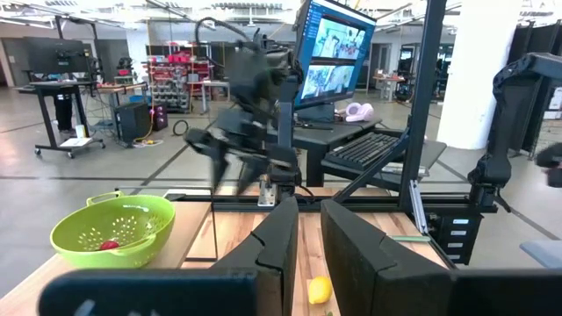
distance from camera to pixel 387,54: 4.3 meters.
depth of pixel 154,79: 4.3 meters.
line length pixel 450,115 to pixel 154,79: 4.2 meters.
camera proximity pixel 132,232 vs pixel 154,45: Pixel 132,232.
pixel 132,232 distance from pixel 471,152: 3.8 meters.
pixel 450,115 depth: 3.5 meters.
foreground pick, pixel 471,152 vs pixel 12,232: Pixel 12,232.
real distance pixel 12,232 to pixel 387,54: 4.7 meters.
